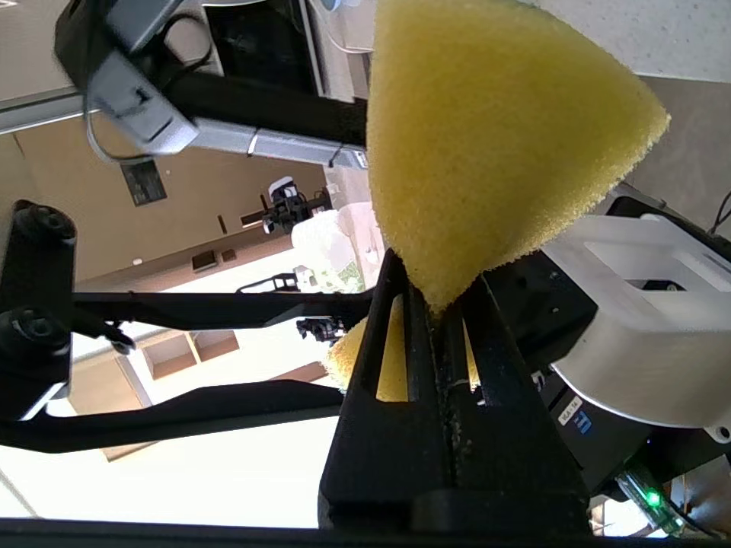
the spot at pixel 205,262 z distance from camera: 13.8ft.
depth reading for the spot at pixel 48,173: 12.7ft.
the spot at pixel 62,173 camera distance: 12.8ft.
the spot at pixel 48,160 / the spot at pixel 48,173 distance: 0.4ft.
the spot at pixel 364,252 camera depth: 5.9ft.
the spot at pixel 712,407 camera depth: 1.3ft.
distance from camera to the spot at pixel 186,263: 13.9ft.
